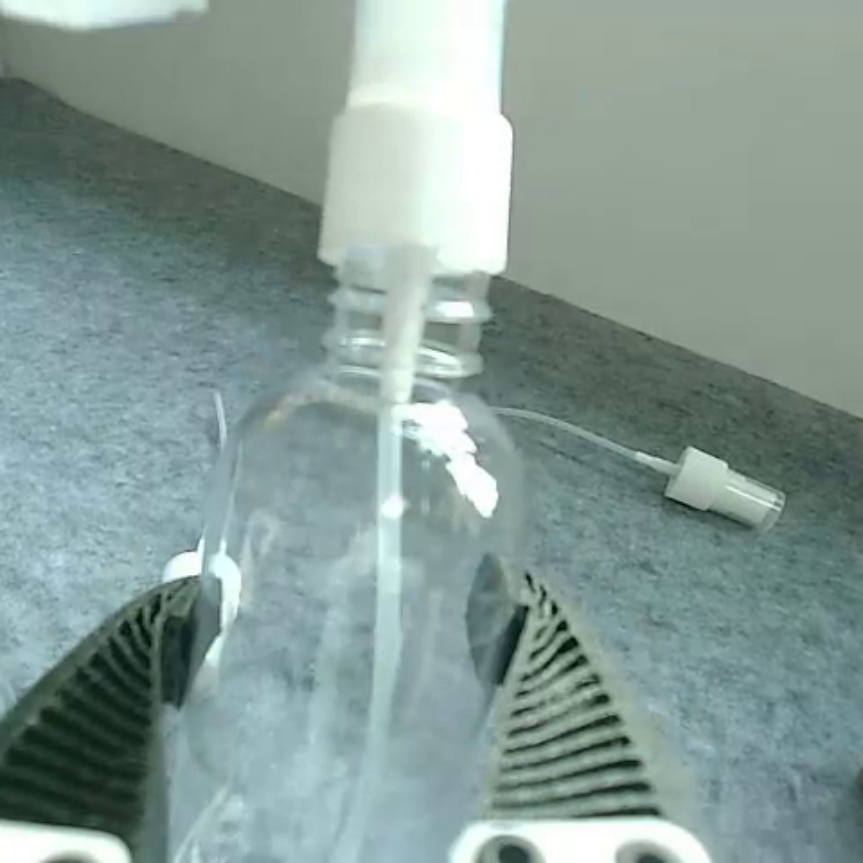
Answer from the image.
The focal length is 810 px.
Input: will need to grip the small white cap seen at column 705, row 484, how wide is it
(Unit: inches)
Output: ~0.7 in
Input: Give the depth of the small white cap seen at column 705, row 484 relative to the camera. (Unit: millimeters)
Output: ~328 mm
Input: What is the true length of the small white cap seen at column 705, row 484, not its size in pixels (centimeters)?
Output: ~4.3 cm
